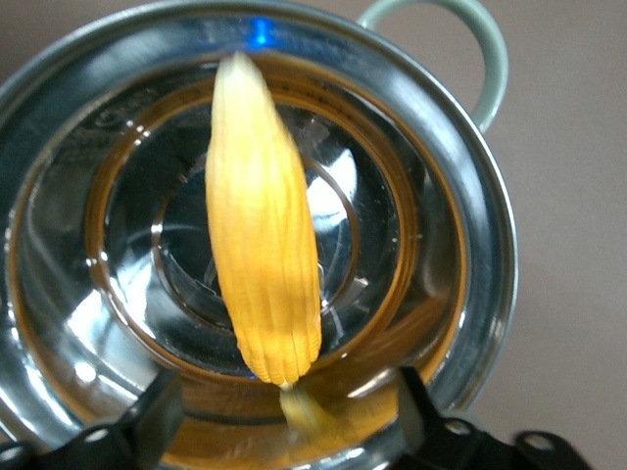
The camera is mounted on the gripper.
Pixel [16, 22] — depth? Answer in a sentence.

The depth at pixel [16, 22] is 23.9 cm.

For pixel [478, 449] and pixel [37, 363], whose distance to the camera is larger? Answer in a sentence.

When pixel [478, 449] and pixel [37, 363] are compared by camera distance, the farther is pixel [37, 363].

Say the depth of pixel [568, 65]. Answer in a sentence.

Pixel [568, 65] sits 27.7 cm from the camera.

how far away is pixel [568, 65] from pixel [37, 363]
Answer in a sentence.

The distance of pixel [37, 363] from pixel [568, 65] is about 38.7 cm.

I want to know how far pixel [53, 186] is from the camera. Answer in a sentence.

Pixel [53, 186] is at a depth of 18.2 cm.

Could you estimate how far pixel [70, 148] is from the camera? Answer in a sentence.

The camera is separated from pixel [70, 148] by 17.8 cm.

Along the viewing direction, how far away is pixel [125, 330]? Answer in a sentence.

Pixel [125, 330] lies at roughly 23.3 cm from the camera.

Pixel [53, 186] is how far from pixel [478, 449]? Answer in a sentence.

The straight-line distance between pixel [478, 449] and pixel [53, 186] is 20.6 cm.

